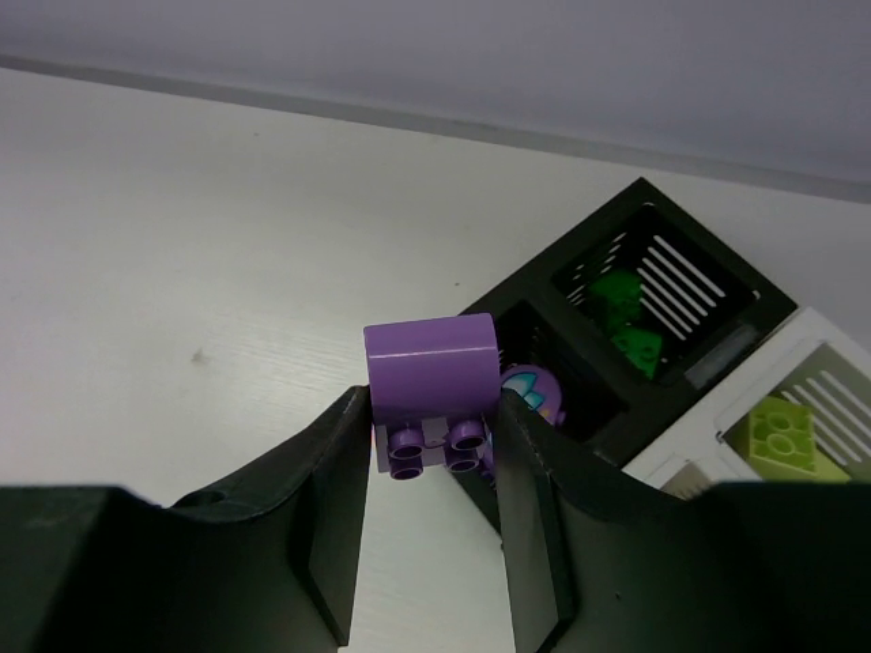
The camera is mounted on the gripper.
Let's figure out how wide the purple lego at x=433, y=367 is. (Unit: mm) The purple lego at x=433, y=367: about 31 mm.
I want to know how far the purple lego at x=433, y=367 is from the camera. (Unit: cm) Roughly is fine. Its depth is about 13 cm.
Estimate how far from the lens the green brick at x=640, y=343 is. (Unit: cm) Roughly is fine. It's about 35 cm away.
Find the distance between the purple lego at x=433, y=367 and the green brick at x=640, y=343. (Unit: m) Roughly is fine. Straight line: 0.26 m.
